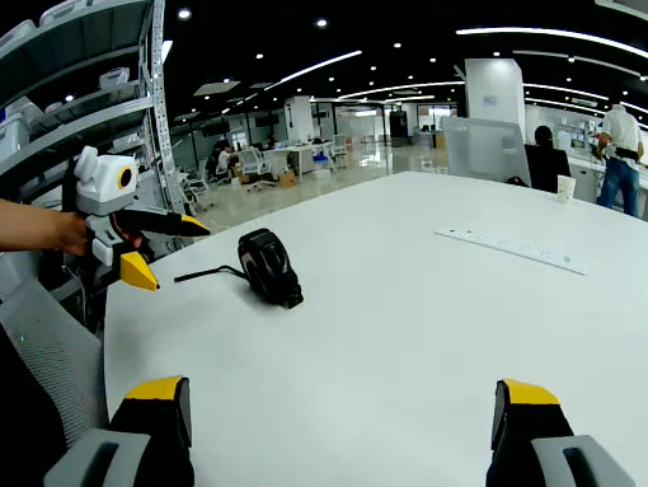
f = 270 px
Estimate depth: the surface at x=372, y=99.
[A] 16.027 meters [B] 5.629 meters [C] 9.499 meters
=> [B] 5.629 meters
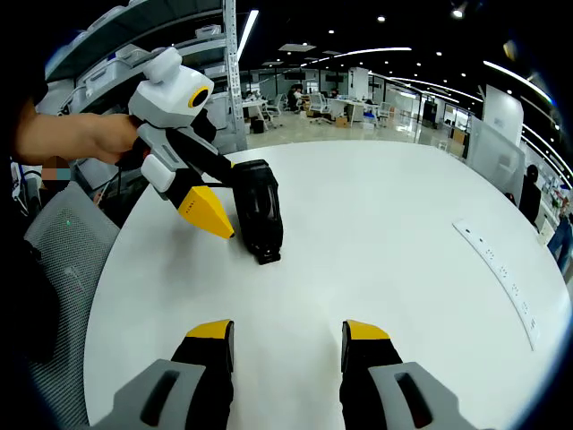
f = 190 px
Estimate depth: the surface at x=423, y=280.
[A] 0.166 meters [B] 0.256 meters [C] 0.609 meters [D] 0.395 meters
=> [A] 0.166 meters
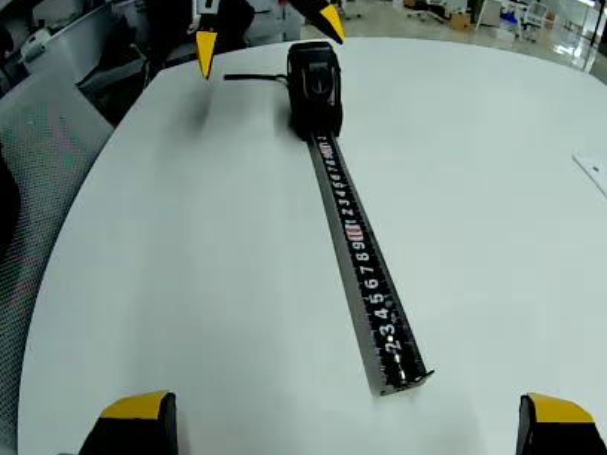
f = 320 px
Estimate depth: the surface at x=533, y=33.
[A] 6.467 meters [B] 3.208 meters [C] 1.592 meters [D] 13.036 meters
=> [B] 3.208 meters
